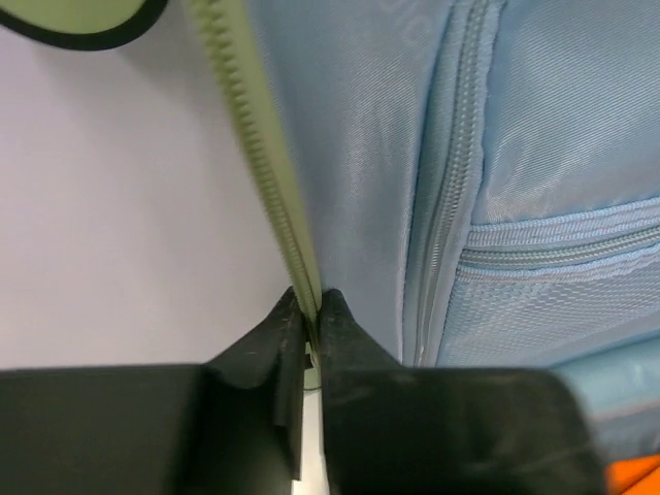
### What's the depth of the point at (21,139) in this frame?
roughly 0.167m

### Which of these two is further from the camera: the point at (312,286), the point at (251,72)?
the point at (312,286)

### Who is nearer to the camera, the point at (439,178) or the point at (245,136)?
the point at (245,136)

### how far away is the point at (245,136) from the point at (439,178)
roughly 0.074m

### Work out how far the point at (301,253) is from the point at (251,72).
roughly 0.051m

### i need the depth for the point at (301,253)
roughly 0.120m

